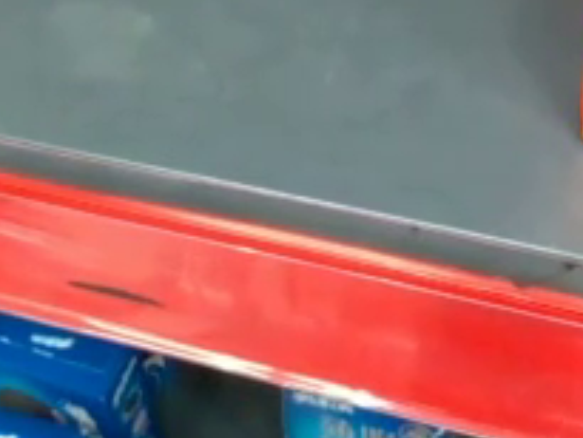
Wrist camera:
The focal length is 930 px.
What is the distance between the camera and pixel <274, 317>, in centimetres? I'd say 24.0 centimetres.
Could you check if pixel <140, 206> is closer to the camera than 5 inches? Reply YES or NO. NO
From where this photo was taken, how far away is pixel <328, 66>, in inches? I'd say 10.7 inches.
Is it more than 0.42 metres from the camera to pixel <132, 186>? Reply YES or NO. NO
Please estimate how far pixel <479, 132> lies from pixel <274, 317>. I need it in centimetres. That's roughly 7.3 centimetres.
